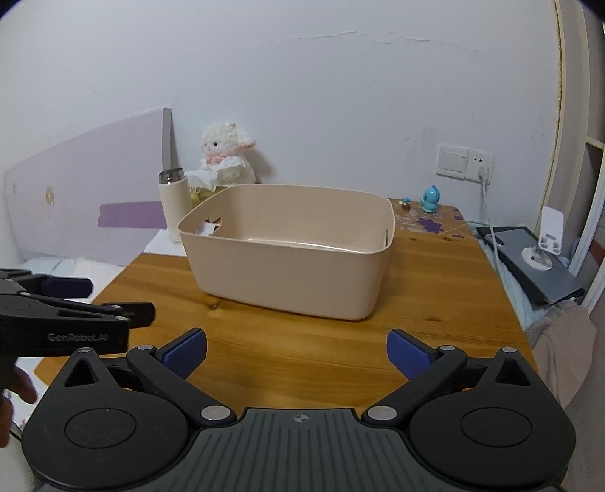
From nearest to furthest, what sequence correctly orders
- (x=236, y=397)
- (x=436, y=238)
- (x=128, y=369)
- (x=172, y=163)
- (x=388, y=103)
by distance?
(x=128, y=369) < (x=236, y=397) < (x=436, y=238) < (x=388, y=103) < (x=172, y=163)

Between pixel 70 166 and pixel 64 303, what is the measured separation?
1.143m

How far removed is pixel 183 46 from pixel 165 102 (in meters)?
0.191

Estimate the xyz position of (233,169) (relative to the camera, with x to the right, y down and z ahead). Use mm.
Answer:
(-171, -243, 672)

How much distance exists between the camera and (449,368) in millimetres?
75

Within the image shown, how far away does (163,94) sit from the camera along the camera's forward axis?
688 mm

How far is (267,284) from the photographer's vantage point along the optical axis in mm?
359

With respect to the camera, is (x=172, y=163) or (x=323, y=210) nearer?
(x=323, y=210)

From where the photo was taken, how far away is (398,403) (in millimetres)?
61

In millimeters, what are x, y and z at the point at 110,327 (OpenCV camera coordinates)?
(-107, 35, 130)

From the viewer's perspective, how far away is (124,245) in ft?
2.942

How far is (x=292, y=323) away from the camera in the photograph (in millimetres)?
380

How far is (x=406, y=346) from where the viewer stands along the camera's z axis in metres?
0.110

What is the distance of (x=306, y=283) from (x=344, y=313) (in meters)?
0.068

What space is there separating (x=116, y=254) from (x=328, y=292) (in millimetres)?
953

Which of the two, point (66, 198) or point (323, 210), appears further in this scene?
point (66, 198)

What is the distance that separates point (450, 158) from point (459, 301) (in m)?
0.454

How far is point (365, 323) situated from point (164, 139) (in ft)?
2.513

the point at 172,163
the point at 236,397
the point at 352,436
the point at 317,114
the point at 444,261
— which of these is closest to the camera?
the point at 352,436

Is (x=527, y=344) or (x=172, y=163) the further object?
(x=172, y=163)

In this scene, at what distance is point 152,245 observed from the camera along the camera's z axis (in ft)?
1.858

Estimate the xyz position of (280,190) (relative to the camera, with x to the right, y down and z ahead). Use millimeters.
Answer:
(-38, -135, 497)

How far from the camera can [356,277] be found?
1.047 ft
